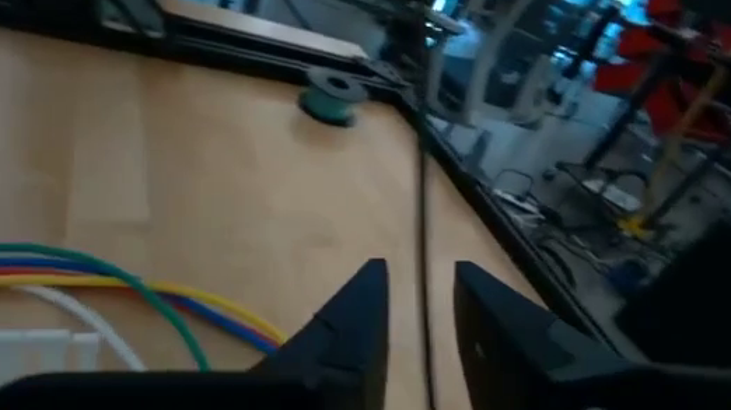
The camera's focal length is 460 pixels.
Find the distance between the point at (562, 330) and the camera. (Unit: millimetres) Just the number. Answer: 69
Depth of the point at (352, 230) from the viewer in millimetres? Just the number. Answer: 362
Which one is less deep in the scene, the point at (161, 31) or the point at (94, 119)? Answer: point at (94, 119)
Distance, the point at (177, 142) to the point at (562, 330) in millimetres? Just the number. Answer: 344
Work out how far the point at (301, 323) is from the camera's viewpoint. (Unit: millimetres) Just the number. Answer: 274
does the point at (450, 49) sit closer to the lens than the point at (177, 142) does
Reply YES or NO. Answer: NO
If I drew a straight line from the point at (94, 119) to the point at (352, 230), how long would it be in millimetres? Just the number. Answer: 207
